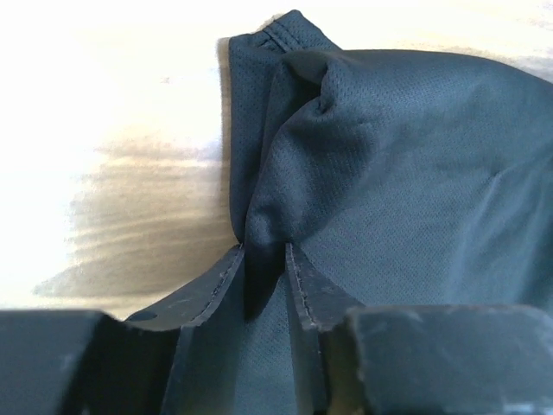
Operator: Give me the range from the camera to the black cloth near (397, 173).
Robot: 16.0 centimeters
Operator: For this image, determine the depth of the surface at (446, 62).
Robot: 14.3 centimeters
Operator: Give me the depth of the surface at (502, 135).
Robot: 17.4 centimeters
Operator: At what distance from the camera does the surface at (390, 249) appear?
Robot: 17.3 centimeters
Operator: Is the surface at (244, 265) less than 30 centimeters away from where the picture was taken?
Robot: yes
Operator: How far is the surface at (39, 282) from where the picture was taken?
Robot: 12.2 centimeters
